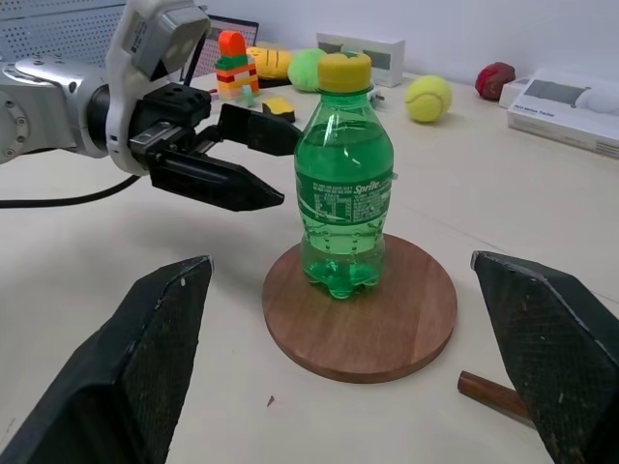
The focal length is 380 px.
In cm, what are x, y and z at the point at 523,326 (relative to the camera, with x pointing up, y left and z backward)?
(-2.0, -4.6, -7.9)

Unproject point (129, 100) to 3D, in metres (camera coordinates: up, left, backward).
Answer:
(0.079, 0.105, -0.226)

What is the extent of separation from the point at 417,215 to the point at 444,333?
0.483 feet

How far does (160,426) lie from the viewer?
6.9 cm

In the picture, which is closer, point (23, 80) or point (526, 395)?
point (526, 395)

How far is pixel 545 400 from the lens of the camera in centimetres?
7.3

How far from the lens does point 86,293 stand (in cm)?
30.1

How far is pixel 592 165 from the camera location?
43.2 centimetres

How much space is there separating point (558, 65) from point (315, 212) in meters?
0.569

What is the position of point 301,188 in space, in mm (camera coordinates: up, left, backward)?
(27, 2, -232)

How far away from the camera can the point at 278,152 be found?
11.00 inches

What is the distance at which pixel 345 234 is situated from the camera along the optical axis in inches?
9.34

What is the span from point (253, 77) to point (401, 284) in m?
0.511

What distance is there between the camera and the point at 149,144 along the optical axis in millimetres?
216

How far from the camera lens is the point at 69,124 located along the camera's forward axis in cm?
25.2

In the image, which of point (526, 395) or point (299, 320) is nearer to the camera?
point (526, 395)

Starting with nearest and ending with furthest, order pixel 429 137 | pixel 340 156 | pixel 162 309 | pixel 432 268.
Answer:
pixel 162 309 → pixel 340 156 → pixel 432 268 → pixel 429 137

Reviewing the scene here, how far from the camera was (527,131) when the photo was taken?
0.509 meters

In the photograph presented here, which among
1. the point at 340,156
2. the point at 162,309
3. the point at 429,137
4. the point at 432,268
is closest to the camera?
the point at 162,309

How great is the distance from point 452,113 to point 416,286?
398 mm

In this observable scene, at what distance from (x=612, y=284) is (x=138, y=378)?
1.125 feet

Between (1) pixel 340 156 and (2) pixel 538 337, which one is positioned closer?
(2) pixel 538 337

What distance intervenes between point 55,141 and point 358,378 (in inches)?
9.99
